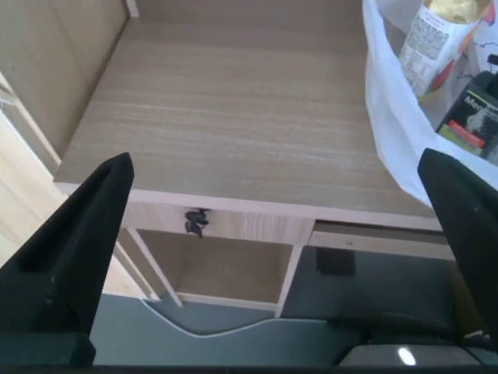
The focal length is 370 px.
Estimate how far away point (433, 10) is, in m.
0.41
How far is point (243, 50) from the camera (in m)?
0.56
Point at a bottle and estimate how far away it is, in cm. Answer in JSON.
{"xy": [457, 0], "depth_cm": 39.2}
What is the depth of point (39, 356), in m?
0.06
